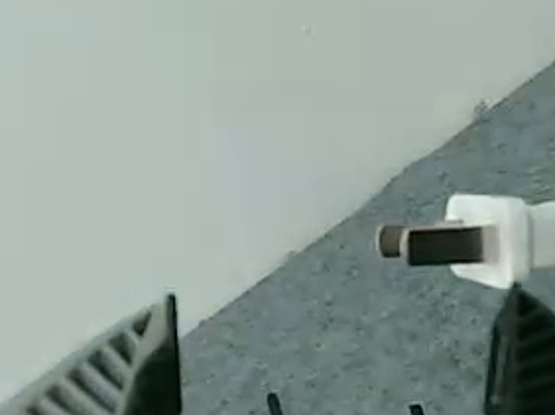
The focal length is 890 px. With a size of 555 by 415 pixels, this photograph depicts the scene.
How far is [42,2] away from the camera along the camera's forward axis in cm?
51.4

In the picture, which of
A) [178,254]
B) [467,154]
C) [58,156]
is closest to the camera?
[58,156]

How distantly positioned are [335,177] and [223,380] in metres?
0.17

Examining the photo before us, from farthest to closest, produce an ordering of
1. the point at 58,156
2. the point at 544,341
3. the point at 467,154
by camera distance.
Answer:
the point at 467,154
the point at 58,156
the point at 544,341

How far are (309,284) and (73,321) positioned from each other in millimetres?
153

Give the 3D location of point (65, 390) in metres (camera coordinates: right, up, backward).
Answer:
(-0.024, -0.021, -0.104)

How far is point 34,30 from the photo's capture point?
1.693 feet

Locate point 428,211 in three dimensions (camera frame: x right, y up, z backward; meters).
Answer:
(0.101, -0.003, -0.597)

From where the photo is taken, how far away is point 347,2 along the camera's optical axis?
0.61 meters

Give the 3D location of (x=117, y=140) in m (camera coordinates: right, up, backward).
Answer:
(-0.100, 0.042, -0.553)

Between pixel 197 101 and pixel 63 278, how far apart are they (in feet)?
0.46

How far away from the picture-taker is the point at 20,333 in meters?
0.55

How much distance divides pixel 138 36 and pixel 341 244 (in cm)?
19.7

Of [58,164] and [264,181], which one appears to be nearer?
[58,164]

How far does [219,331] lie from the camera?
58.8 centimetres

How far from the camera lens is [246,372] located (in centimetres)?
53.5

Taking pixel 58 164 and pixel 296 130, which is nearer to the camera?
pixel 58 164

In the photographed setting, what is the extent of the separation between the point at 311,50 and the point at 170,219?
0.495 feet

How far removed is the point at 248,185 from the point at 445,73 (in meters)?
0.18

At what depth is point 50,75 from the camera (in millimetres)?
526

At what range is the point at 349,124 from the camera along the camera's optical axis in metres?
0.63

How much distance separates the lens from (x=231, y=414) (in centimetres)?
50.7

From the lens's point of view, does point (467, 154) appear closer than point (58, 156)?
No
